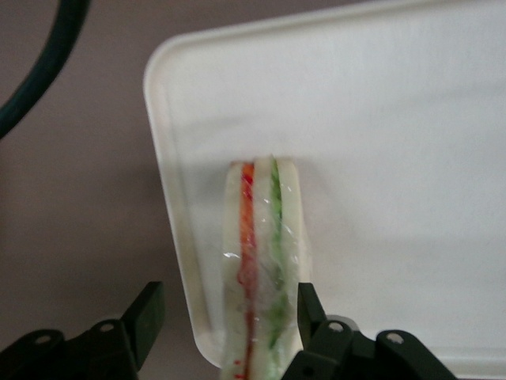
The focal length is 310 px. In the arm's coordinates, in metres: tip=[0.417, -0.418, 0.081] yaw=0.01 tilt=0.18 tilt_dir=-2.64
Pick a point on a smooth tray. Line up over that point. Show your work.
Smooth tray: pixel (395, 119)
Going straight down, the gripper lands at: (234, 287)
Error right in the image ~ 0.096 m
Error up in the image ~ 0.088 m
Image right, in the arm's axes = (cos(yaw), sin(yaw)) = (cos(0.01), sin(0.01)) = (1.000, 0.010)
Image up, in the arm's axes = (-sin(yaw), cos(yaw)) = (-0.010, 1.000)
Move = error right * image right + error up * image up = 0.096 * (1.000, 0.010) + 0.088 * (-0.010, 1.000) = (0.095, 0.089) m
New position = tip + move = (0.417, -0.418) + (0.095, 0.089) = (0.512, -0.329) m
Distance to move = sqrt(0.095**2 + 0.089**2) = 0.130 m
Lined up already (within 0.02 m)? 0.130 >= 0.02, so no
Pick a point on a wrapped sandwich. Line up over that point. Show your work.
Wrapped sandwich: pixel (263, 260)
Going straight down, the gripper lands at: (234, 287)
Error right in the image ~ 0.016 m
Error up in the image ~ 0.015 m
Image right, in the arm's axes = (cos(yaw), sin(yaw)) = (cos(0.01), sin(0.01)) = (1.000, 0.010)
Image up, in the arm's axes = (-sin(yaw), cos(yaw)) = (-0.010, 1.000)
Move = error right * image right + error up * image up = 0.016 * (1.000, 0.010) + 0.015 * (-0.010, 1.000) = (0.016, 0.015) m
New position = tip + move = (0.417, -0.418) + (0.016, 0.015) = (0.433, -0.403) m
Distance to move = sqrt(0.016**2 + 0.015**2) = 0.022 m
Lined up already (within 0.02 m)? 0.022 >= 0.02, so no
